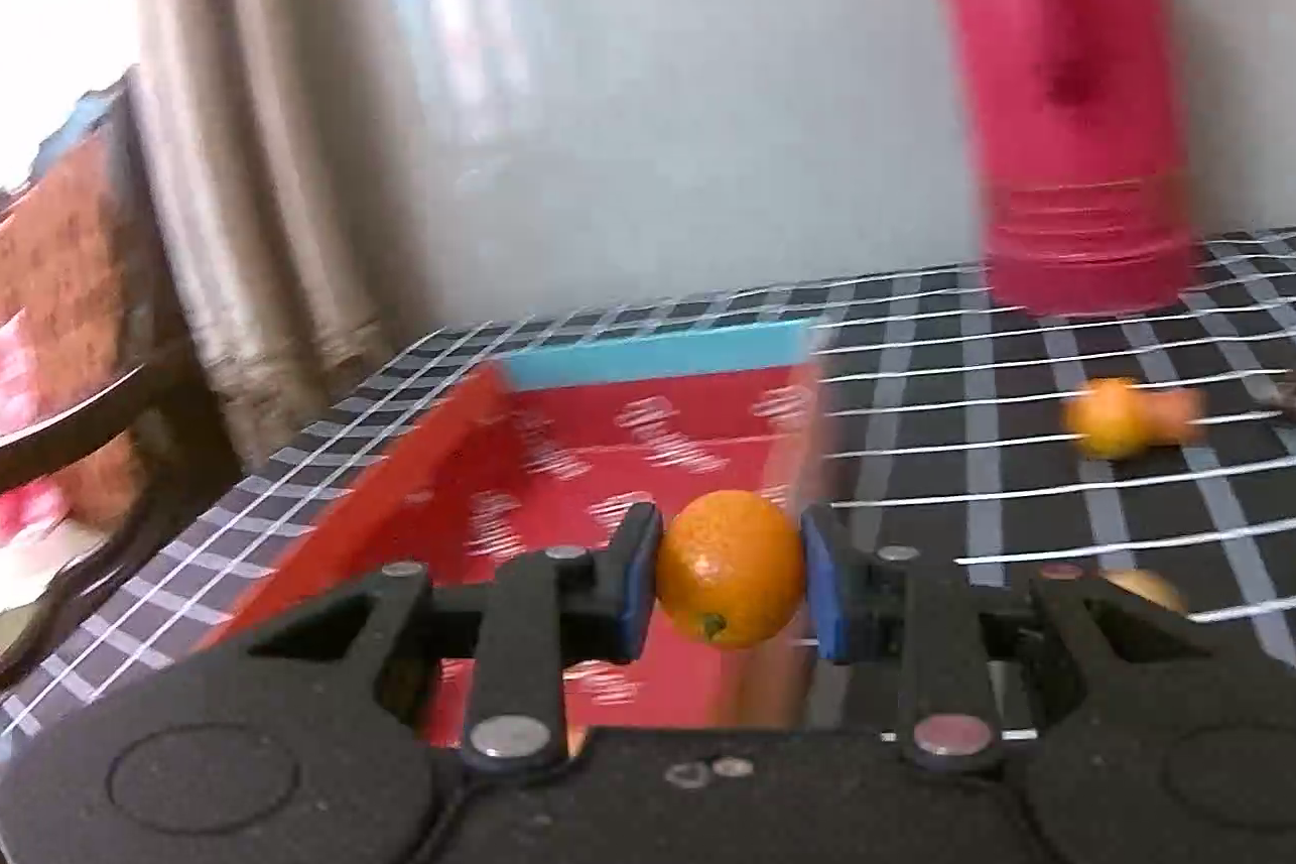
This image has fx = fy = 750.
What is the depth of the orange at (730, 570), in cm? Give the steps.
Actual span: about 2.9 cm
Endpoints: (730, 490), (730, 648)
Span in the image = 648 - 490 = 158 px
Depth = focal length * actual span / span in the image = 750 * 2.9 / 158 = 13.8 cm
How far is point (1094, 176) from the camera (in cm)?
38.0
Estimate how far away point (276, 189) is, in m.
0.60
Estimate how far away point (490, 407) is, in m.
0.36
